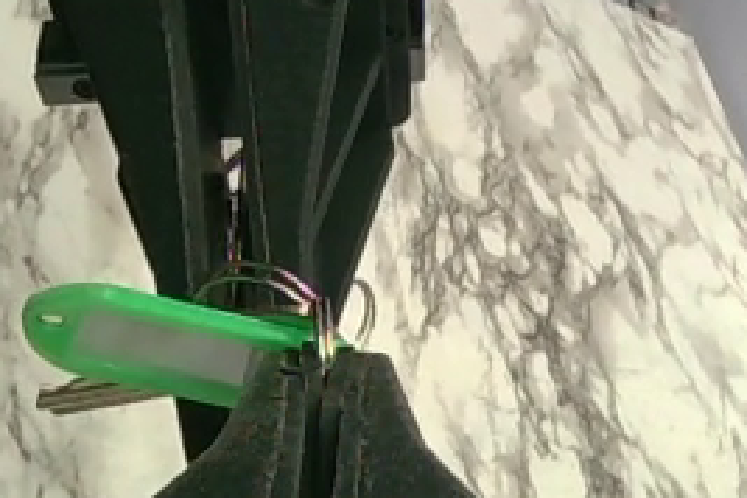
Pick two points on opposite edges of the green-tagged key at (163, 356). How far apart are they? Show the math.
Physical size ≈ 1.3 cm
Endpoints: (157, 396), (173, 299)
Size in the image = √((173 − 157)² + (396 − 299)²) = 98 px
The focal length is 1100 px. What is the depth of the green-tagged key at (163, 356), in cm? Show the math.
Depth = focal length × physical size / size in the image = 1100 × 1.3 / 98 = 14.6 cm
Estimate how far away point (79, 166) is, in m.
0.495
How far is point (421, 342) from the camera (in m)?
0.571
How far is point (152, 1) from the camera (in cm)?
16.6
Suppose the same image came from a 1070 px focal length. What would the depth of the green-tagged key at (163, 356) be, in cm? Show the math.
Depth = focal length × physical size / size in the image = 1070 × 1.3 / 98 = 14.2 cm
